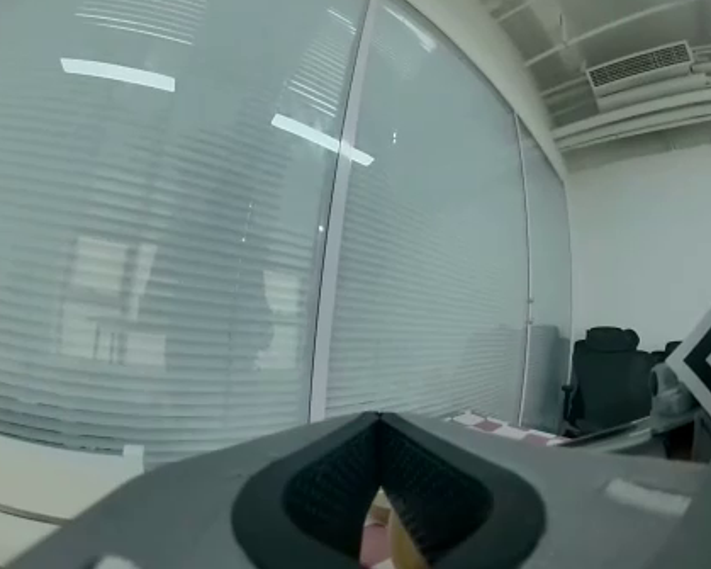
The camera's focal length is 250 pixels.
(1) Tell me how far into the scene the surface at x=501, y=89 sits, measured from the camera. Roughly is fine.
Solution: 111 centimeters
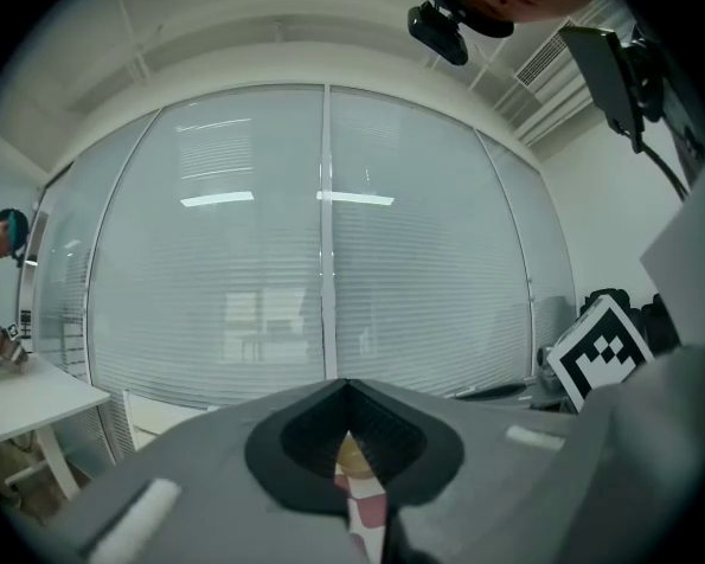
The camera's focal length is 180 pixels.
(2) Tell me how far into the scene the surface at x=215, y=340 sits, measured from the camera. Roughly is fine.
Solution: 42 centimeters
